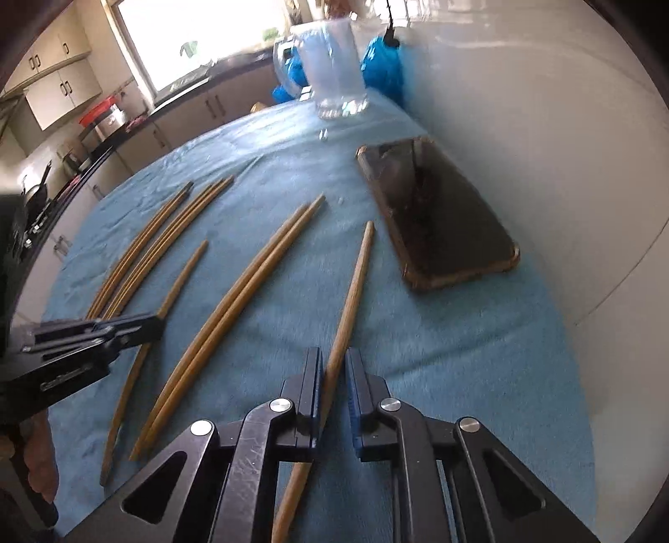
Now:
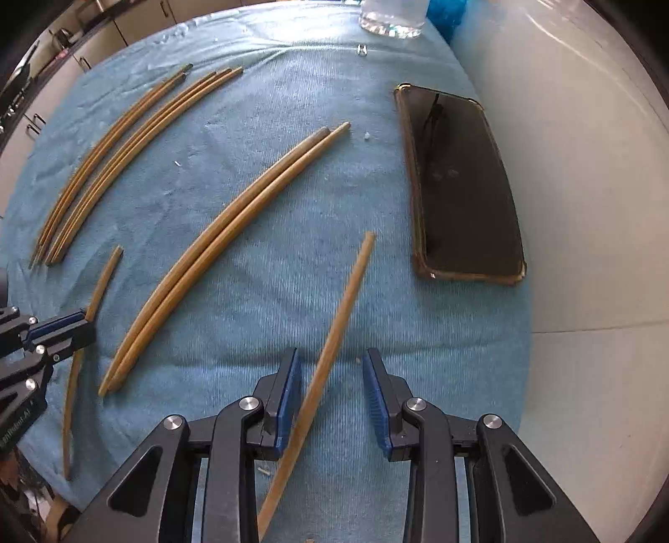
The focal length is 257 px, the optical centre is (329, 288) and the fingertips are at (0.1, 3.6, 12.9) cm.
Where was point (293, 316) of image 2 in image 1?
[303, 359]
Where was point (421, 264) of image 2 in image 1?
[412, 280]
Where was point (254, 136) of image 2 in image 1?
[251, 226]
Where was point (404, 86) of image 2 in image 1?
[362, 148]
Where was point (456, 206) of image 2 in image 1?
[431, 224]
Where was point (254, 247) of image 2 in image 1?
[263, 311]
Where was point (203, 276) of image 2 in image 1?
[223, 340]
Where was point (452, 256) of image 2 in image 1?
[440, 265]
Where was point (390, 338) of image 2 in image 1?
[401, 357]
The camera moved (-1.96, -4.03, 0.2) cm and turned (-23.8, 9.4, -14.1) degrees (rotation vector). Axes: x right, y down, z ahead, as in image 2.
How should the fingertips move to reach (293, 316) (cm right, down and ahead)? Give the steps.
In image 1: (303, 359)
Lens distortion: small
With the camera's turn undone = (303, 359) rotated by (23.8, -9.4, 14.1) degrees = (256, 238)
Disparity in y = 238 - 316 = -78 px
Pixels from centre = 238 - 288 = -50 px
Depth = (focal length * move down - pixels from centre * move ahead) / disparity = (257 * (-4.03) - (-50) * 0.2) / (-78) = (-1035.71 - (-10)) / (-78) = -1025.71 / (-78) = 13.2 cm
Right of the camera = (x - centre x) * depth / focal length = (293 - 329) * 13.2 / 257 = -1.8 cm
Down from the camera = (y - centre y) * depth / focal length = (316 - 288) * 13.2 / 257 = 1.4 cm
Offset = (right, down, depth) - fingertips = (-1.8, 1.4, 13.2) - (0.1, 3.6, 12.9) = (-1.9, -2.2, 0.3) cm
Between the fingers? no
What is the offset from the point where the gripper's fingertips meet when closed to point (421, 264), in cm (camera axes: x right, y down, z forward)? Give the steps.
In image 1: (412, 280)
Lens distortion: small
With the camera's turn undone = (412, 280) rotated by (23.8, -9.4, 14.1) degrees = (385, 186)
Disparity in y = 186 - 264 = -78 px
Pixels from centre = 186 - 288 = -102 px
Depth = (focal length * move down - pixels from centre * move ahead) / disparity = (257 * (-4.03) - (-102) * 0.2) / (-78) = (-1035.71 - (-20.4)) / (-78) = -1015.31 / (-78) = 13.0 cm
Right of the camera ≈ 4.9 cm
Down from the camera ≈ -1.3 cm
Offset = (right, down, depth) - fingertips = (4.9, -1.3, 13.0) - (0.1, 3.6, 12.9) = (4.8, -4.9, 0.1) cm
Between the fingers? no
